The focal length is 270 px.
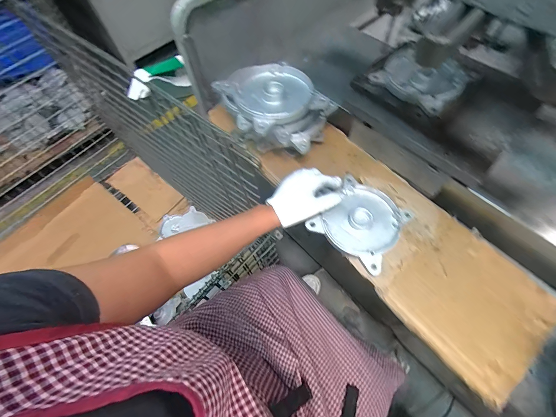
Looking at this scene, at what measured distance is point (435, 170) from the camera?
1.583ft

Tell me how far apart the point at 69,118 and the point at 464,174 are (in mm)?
1518

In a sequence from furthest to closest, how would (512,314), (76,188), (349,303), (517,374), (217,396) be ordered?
1. (76,188)
2. (349,303)
3. (512,314)
4. (517,374)
5. (217,396)

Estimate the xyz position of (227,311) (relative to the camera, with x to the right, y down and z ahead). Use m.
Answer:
(-0.103, 0.209, 0.537)

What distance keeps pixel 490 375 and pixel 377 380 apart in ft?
0.779

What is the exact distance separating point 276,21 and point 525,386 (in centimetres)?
82.7

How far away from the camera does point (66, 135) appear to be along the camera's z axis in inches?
48.29

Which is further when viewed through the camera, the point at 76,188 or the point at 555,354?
the point at 76,188

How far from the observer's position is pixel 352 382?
0.528 meters

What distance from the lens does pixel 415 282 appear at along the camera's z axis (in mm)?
439

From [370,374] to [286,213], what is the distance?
15.30 inches

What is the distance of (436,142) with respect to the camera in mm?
467

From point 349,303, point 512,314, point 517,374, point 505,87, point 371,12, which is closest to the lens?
point 517,374

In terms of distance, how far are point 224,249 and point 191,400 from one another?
0.271 m

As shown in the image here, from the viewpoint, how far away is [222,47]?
590 millimetres

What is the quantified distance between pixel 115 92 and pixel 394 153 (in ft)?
2.708

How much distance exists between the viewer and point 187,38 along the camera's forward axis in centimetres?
49.5

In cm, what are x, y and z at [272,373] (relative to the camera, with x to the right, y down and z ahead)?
(-1.0, 28.9, 46.4)

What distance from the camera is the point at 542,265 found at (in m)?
0.465

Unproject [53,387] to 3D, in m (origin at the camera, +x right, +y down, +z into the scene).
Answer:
(-0.146, 0.116, 0.173)

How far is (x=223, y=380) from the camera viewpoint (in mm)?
224

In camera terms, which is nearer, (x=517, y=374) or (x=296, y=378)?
(x=517, y=374)

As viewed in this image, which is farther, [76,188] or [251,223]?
[76,188]
